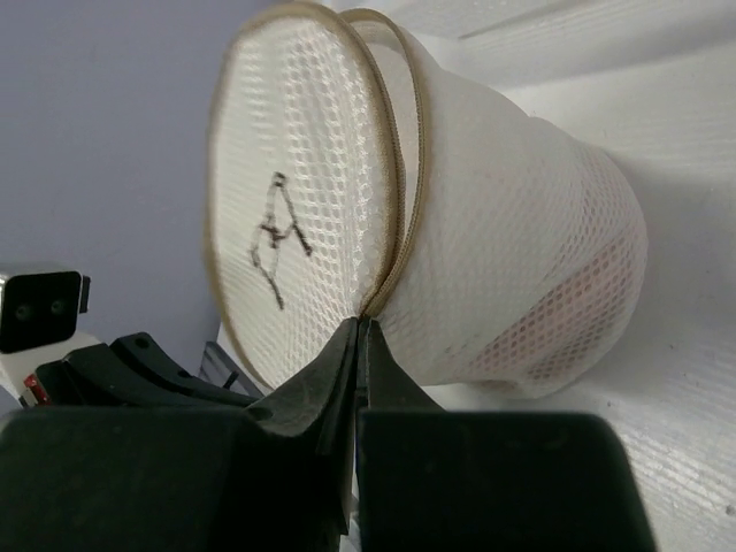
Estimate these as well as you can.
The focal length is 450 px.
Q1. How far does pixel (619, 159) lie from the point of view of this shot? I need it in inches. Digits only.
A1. 9.6

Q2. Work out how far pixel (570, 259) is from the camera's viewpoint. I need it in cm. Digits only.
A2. 18.5

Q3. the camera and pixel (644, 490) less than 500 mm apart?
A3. yes

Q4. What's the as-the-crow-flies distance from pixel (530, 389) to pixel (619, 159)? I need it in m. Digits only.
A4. 0.134

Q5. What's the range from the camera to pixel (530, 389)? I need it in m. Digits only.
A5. 0.246

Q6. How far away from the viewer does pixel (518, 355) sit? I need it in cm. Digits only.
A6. 19.4

